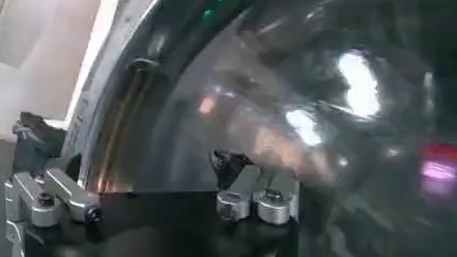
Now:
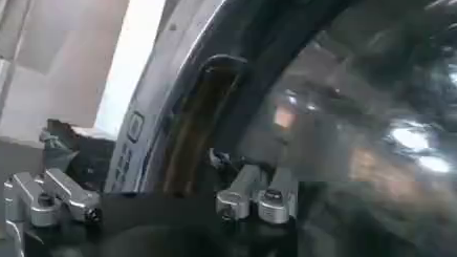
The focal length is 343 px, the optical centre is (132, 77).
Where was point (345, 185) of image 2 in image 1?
[223, 143]
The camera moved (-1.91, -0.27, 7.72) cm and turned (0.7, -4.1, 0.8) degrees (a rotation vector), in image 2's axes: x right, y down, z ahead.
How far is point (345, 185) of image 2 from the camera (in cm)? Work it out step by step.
Match in image 1: (223, 143)
Lens distortion: small
Corrected for the turn = (223, 143) rotated by (-0.7, 4.1, -0.8) degrees = (251, 147)
Disparity in x = 251 - 345 = -94 px
Pixels from centre = 251 - 132 = 119 px
Depth = (focal length · move right - pixels from centre · move ahead) / disparity = (343 · (-1.91) - 119 · 7.72) / (-94) = (-655.13 - 918.68) / (-94) = -1573.81 / (-94) = 16.7 cm
